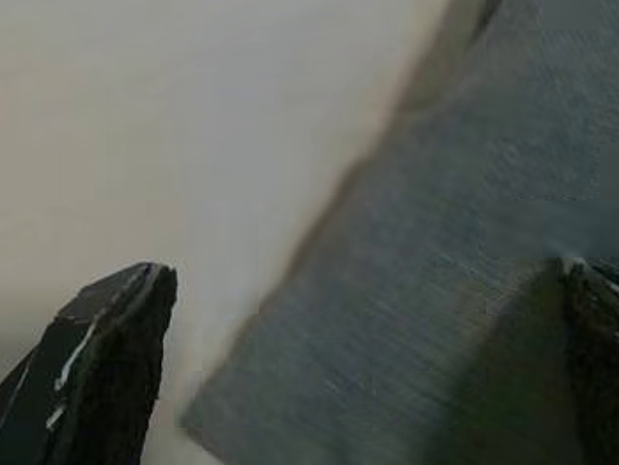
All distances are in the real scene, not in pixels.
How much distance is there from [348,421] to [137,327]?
0.140 ft

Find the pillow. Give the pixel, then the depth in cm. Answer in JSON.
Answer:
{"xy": [614, 153], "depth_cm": 11.2}

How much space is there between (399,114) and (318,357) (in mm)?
75

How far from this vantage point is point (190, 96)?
173 mm

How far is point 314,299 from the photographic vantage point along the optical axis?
12.6 cm

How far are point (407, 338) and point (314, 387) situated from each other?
1.8 centimetres

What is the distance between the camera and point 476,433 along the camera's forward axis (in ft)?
0.378

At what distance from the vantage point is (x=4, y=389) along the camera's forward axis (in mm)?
78

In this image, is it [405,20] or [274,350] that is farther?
[405,20]

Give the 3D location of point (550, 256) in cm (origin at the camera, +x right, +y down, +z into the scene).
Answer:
(3.7, 0.4, 11.4)

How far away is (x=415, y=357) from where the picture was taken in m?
0.116

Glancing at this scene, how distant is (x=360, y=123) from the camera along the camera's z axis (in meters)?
0.174

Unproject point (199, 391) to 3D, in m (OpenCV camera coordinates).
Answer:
(-0.020, 0.029, 0.135)

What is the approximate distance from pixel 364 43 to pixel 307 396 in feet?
0.317

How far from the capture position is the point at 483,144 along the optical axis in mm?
121

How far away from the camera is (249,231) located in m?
0.157

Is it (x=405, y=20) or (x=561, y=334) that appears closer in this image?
(x=561, y=334)
